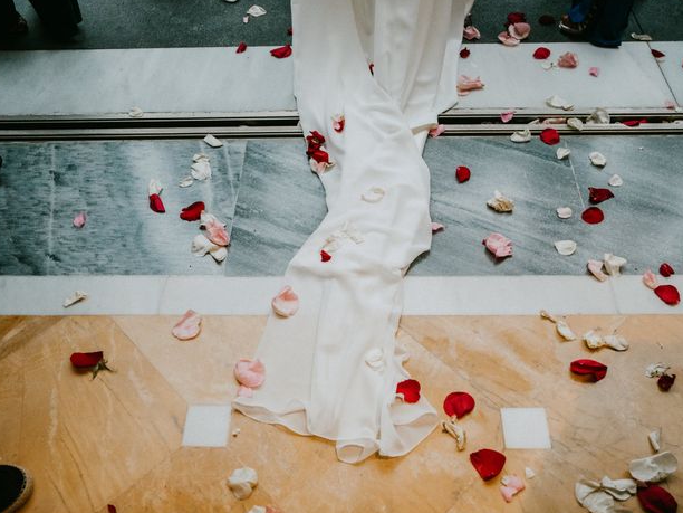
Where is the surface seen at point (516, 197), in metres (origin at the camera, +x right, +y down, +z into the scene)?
(0.55, -0.19, 1.85)

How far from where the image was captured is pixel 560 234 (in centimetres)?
176

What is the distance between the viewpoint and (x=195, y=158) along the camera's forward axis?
6.52 feet

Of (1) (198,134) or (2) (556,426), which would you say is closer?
(2) (556,426)

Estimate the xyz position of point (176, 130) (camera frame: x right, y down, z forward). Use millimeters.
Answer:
(-580, -445, 2067)

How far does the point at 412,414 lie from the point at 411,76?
1.10 meters

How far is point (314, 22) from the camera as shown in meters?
1.95

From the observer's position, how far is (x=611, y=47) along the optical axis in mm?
2244

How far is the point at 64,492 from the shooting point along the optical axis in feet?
4.54

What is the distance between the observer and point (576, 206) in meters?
1.82

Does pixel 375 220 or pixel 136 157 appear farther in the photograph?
pixel 136 157

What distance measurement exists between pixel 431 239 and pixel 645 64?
1.19 metres

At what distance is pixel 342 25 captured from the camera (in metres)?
1.94

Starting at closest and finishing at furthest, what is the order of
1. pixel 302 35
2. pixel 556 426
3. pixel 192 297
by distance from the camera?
pixel 556 426 < pixel 192 297 < pixel 302 35

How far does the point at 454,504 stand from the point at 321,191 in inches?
39.4

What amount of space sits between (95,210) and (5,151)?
1.60ft

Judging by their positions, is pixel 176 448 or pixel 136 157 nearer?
pixel 176 448

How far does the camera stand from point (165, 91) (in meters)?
2.21

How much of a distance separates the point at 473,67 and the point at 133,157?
1281 millimetres

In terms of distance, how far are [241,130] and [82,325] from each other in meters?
0.85

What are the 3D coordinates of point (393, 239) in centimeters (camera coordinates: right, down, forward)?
(15, -5, 166)

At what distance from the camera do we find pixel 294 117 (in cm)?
209

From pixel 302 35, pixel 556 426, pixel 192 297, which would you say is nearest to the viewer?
pixel 556 426
